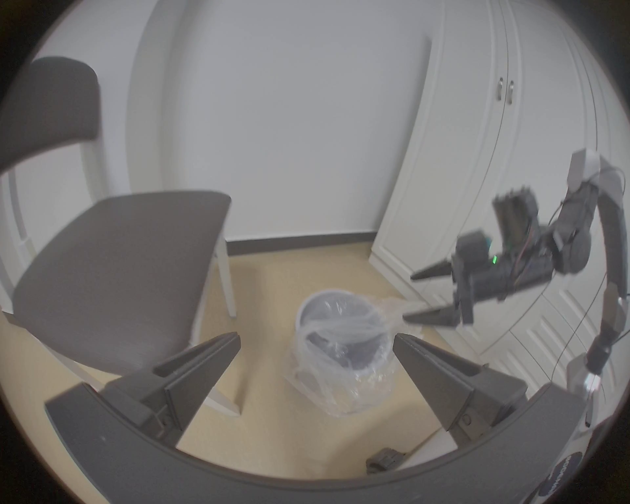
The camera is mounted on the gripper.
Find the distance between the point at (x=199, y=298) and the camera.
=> Roughly 13.5 cm.
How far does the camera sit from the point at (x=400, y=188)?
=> It's 77.3 cm away.
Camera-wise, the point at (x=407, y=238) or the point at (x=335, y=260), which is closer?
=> The point at (x=407, y=238) is closest.
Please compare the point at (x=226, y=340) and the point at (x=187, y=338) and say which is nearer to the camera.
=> That would be the point at (x=226, y=340).
